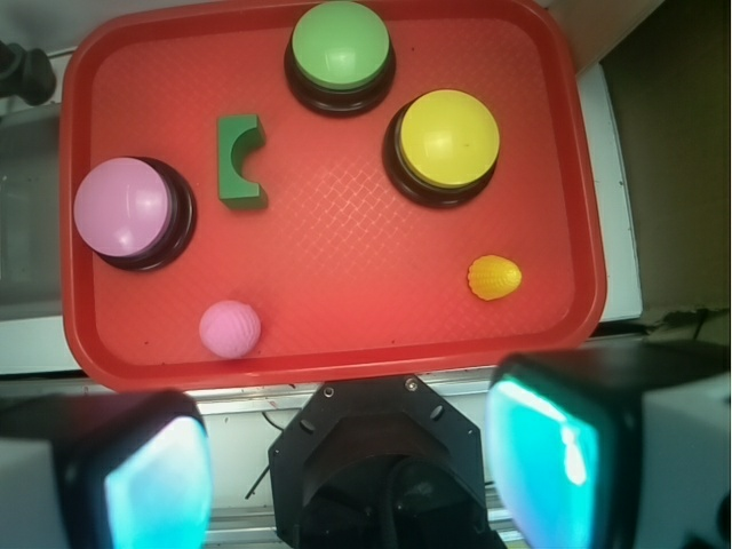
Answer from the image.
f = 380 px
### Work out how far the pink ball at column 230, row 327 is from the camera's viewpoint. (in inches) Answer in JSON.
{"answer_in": 9.3}

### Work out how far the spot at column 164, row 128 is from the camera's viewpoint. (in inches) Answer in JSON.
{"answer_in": 11.1}

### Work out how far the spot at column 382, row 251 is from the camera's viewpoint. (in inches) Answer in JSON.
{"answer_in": 11.0}

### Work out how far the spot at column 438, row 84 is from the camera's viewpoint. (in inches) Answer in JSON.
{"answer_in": 11.3}

